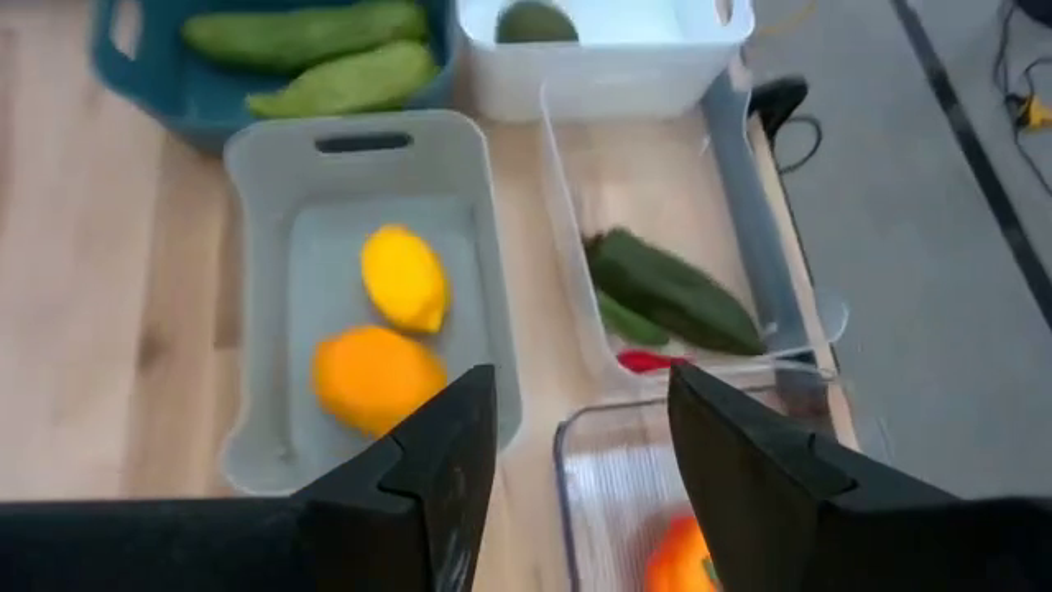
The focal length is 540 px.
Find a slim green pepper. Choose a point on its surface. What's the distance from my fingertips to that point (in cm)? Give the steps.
Where the fingertips would meet: pixel (582, 390), depth: about 10.9 cm
Slim green pepper: pixel (268, 41), depth: about 36.2 cm
Ahead = object depth - fingertip depth = 36.2 - 10.9 = 25.3 cm
Right of the fingertips: about -19.0 cm
Down from the fingertips: about -19.5 cm
Straight-line distance = sqrt(ahead^2 + right^2 + down^2) = sqrt(25.3^2 + (-19.0)^2 + (-19.5)^2) = 37.2 cm
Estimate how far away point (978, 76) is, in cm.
170.3
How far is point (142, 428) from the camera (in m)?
0.307
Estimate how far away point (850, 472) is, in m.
0.064
